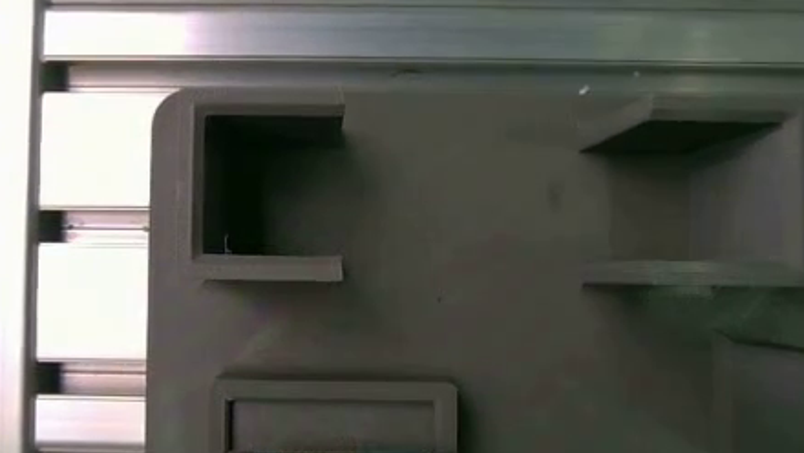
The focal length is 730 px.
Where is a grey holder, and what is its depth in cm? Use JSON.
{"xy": [713, 201], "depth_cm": 16.7}
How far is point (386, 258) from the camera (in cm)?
18.1
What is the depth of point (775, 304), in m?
0.179
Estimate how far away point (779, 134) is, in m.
0.145
